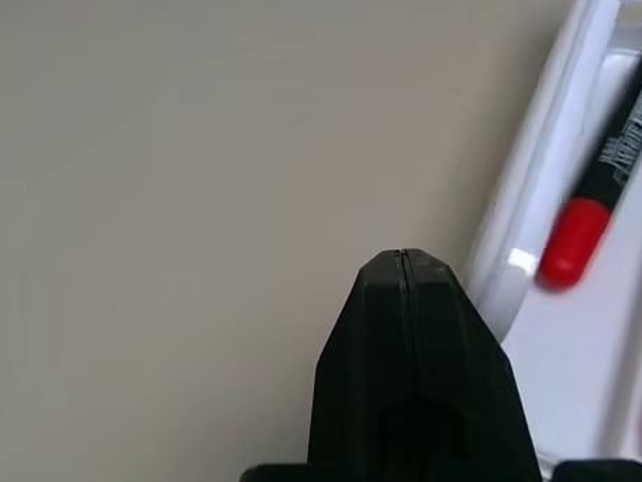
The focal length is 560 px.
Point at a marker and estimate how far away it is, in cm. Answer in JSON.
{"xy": [582, 220], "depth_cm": 19.5}
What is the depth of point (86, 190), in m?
0.25
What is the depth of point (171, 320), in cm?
21.3
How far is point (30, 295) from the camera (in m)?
0.23
